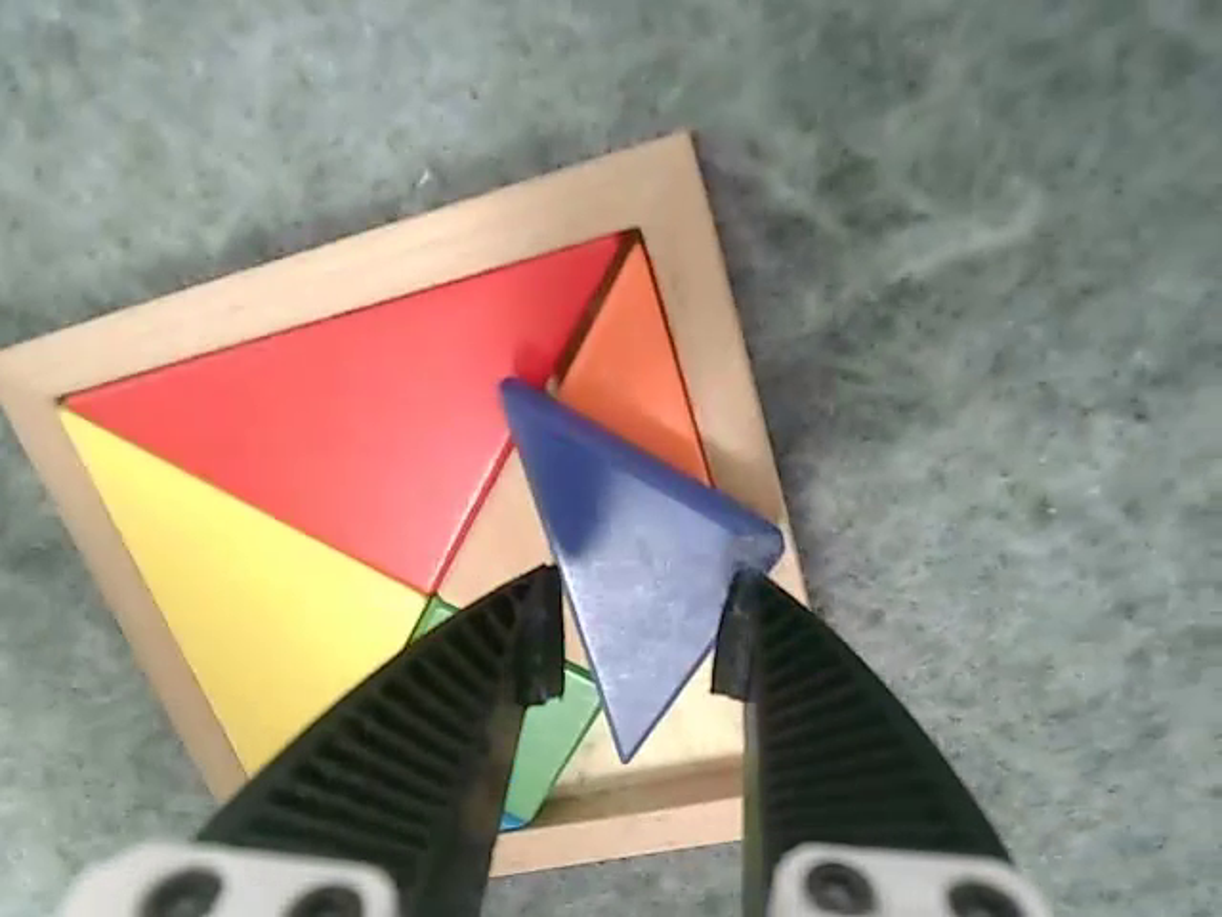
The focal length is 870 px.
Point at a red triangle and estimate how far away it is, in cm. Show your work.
Pixel: (354, 425)
Endpoints: (341, 315), (421, 588)
Size in the image = √((421 - 341)² + (588 - 315)²) = 284 px
Real size ≈ 4.9 cm
Depth = focal length × real size / size in the image = 870 × 4.9 / 284 = 15.0 cm
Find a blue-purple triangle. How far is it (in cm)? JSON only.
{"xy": [652, 545], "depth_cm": 13.3}
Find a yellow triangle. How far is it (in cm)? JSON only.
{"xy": [281, 621], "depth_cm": 16.2}
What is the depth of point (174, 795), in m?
0.205
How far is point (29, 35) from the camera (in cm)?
14.1
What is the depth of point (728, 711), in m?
0.163
